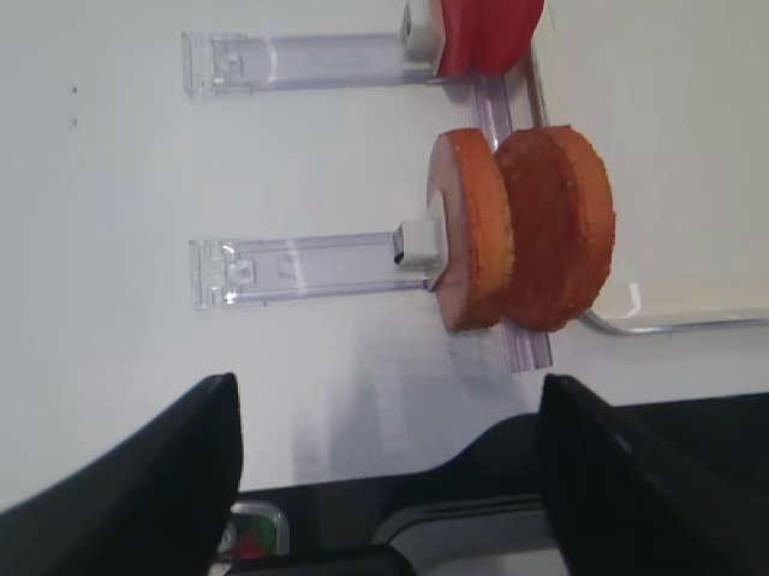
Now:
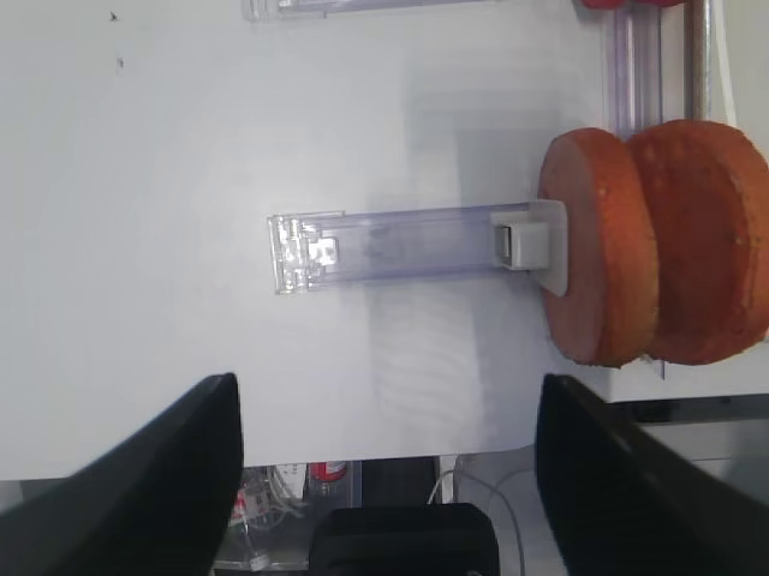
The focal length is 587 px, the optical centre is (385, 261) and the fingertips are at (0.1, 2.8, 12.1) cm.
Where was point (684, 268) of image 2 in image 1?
[536, 233]
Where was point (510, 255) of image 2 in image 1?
[402, 249]
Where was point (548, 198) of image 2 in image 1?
[431, 201]
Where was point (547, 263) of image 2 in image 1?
[434, 252]
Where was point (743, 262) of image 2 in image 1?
[575, 198]
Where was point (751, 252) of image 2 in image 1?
[579, 188]
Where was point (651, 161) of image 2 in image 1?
[508, 165]
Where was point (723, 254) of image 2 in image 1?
[561, 201]
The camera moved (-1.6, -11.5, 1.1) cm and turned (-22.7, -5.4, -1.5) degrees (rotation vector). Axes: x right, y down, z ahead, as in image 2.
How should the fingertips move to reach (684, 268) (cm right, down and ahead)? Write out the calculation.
Match in image 1: (536, 233)
Lens distortion: small
Without the rotation = (536, 233) rotated by (22.7, 5.4, 1.5) degrees = (621, -18)
Disparity in y = -18 - 268 = -286 px
Pixels from centre = -18 - 261 = -279 px
Depth = (focal length × move down - pixels from centre × move ahead) / disparity = (587 × (-11.5) - (-279) × 1.1) / (-286) = (-6750.5 - (-306.9)) / (-286) = -6443.6 / (-286) = 22.5 cm
Right of the camera ≈ 11.3 cm
Down from the camera ≈ 0.2 cm
Offset = (right, down, depth) - fingertips = (11.3, 0.2, 22.5) - (0.1, 2.8, 12.1) = (11.2, -2.6, 10.4) cm
Between the fingers? no
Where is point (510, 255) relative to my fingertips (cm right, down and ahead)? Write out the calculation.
Match in image 1: (402, 249)
Lens distortion: small
Without the rotation = (402, 249) rotated by (22.7, 5.4, 1.5) degrees = (466, 1)
Disparity in y = 1 - 255 = -254 px
Pixels from centre = 1 - 261 = -260 px
Depth = (focal length × move down - pixels from centre × move ahead) / disparity = (587 × (-11.5) - (-260) × 1.1) / (-254) = (-6750.5 - (-286)) / (-254) = -6464.5 / (-254) = 25.5 cm
Right of the camera = (x - centre x) × depth / focal length = (510 - 385) × 25.5 / 587 = 5.4 cm
Down from the camera = (y - centre y) × depth / focal length = (255 - 261) × 25.5 / 587 = -0.3 cm
Offset = (right, down, depth) - fingertips = (5.4, -0.3, 25.5) - (0.1, 2.8, 12.1) = (5.3, -3.1, 13.4) cm
Between the fingers? no
